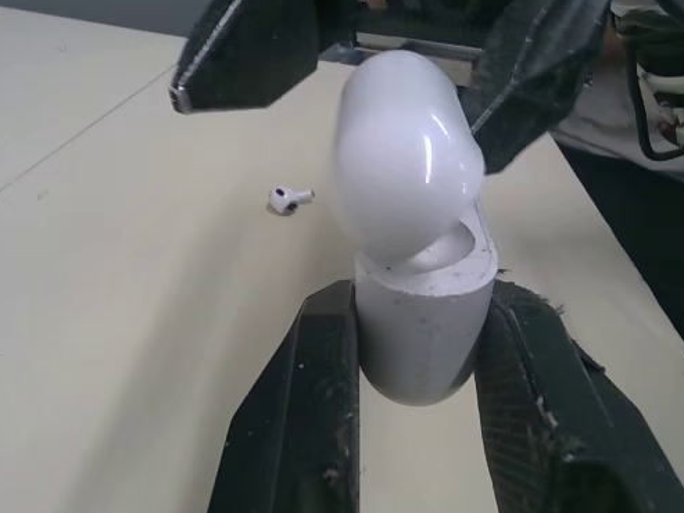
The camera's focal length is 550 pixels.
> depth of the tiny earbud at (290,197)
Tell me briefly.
It's 34.8cm away.
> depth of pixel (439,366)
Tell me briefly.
It's 8.0cm away.
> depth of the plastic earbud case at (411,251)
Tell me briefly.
It's 7.1cm away.
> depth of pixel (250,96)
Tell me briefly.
It's 12.2cm away.
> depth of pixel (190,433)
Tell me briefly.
It's 21.1cm away.
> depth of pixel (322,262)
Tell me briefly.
It's 31.1cm away.
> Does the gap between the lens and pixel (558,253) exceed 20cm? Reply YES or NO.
YES
